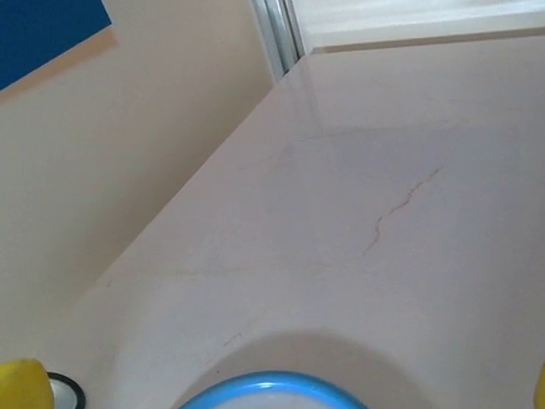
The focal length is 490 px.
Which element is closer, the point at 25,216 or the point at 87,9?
the point at 25,216

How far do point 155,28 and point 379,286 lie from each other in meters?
0.32

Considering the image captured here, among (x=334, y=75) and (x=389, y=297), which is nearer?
(x=389, y=297)

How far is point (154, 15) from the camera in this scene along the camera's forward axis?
17.26 inches

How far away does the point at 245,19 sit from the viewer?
0.56 m

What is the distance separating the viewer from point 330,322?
0.26 meters

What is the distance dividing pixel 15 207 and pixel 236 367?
0.20 m

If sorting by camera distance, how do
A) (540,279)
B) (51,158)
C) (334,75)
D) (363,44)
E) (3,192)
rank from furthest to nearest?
(363,44) → (334,75) → (51,158) → (3,192) → (540,279)

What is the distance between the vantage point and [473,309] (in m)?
0.24

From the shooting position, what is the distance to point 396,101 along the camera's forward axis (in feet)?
1.42

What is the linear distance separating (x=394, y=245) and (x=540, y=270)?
0.08 m

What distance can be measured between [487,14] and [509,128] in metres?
0.21

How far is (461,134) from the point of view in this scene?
0.36 meters

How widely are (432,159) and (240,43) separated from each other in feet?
0.98

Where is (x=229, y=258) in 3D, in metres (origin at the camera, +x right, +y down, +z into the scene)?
(-0.029, 0.036, 0.326)

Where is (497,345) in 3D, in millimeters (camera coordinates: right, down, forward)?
(104, 65, 220)

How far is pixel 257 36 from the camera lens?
585mm

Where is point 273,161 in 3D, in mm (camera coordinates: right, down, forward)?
(1, -36, 409)

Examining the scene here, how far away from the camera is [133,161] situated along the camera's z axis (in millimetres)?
424

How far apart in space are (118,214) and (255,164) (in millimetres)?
123

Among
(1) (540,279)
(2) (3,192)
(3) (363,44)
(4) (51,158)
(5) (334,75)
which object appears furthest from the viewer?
(3) (363,44)

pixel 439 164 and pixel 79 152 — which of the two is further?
pixel 79 152

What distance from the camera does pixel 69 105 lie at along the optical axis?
0.37m
